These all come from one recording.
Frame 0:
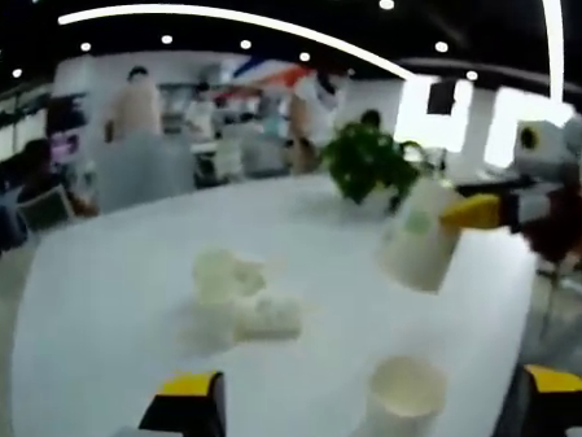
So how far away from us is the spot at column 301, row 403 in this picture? ~268 mm
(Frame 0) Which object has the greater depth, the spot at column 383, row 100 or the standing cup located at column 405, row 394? the spot at column 383, row 100
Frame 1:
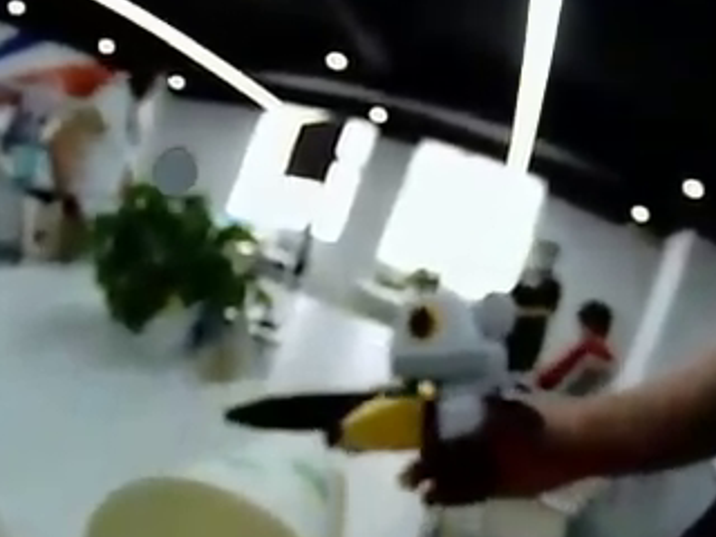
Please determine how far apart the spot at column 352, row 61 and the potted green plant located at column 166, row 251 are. ~4342 mm
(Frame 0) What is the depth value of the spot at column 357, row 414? ~249 mm
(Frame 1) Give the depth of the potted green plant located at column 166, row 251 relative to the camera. ~743 mm
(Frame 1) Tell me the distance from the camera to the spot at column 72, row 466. ~422 mm
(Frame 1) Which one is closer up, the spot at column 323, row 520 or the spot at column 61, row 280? the spot at column 323, row 520
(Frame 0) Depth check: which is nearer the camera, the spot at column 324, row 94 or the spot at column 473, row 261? the spot at column 473, row 261
